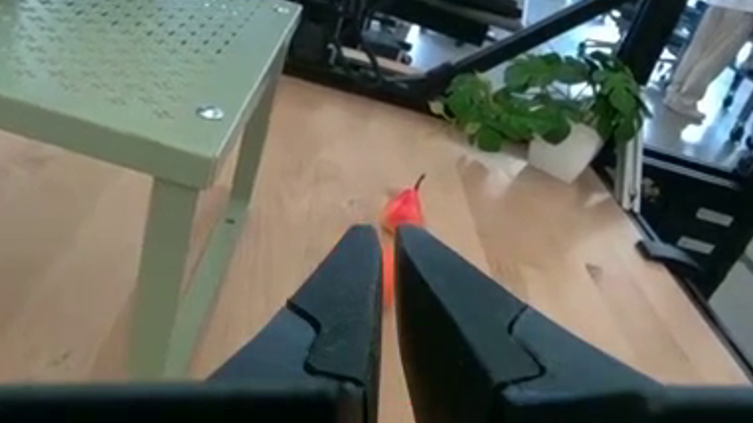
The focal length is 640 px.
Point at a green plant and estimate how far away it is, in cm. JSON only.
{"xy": [562, 89], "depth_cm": 67.1}
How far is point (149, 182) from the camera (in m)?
0.454
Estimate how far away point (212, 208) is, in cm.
44.8
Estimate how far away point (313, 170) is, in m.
0.544
